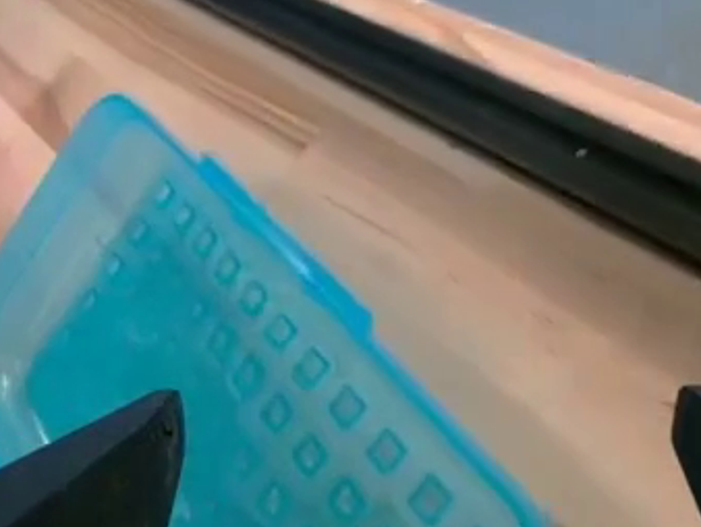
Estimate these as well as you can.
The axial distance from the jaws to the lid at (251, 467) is 8.0 centimetres.
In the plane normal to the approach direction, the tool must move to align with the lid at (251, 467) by 4.8 centimetres left and 6.4 centimetres down.
